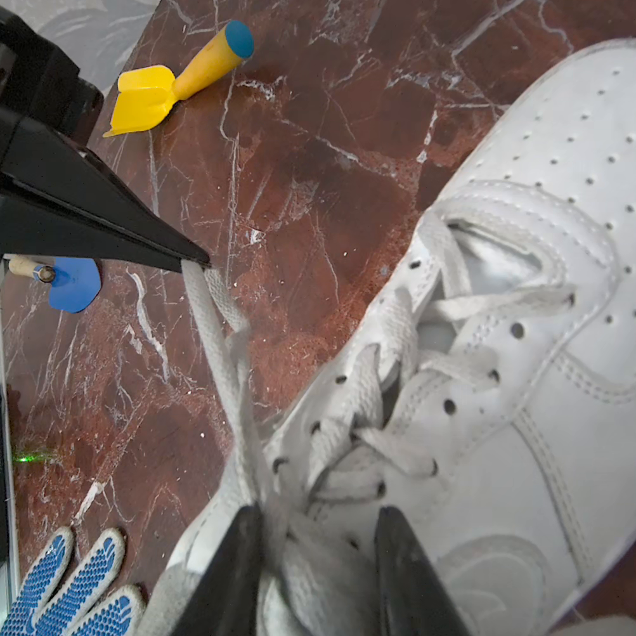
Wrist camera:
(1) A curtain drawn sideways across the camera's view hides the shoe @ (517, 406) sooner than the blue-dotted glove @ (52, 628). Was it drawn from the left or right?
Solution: Right.
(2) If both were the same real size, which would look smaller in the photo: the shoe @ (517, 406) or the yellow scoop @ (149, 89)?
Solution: The yellow scoop.
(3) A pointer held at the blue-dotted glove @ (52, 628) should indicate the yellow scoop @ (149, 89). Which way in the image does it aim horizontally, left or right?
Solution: Right.
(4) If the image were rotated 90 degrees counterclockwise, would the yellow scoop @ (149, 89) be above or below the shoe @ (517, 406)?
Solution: Below.
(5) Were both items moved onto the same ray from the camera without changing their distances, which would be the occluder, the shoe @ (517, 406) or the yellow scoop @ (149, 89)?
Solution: The shoe.
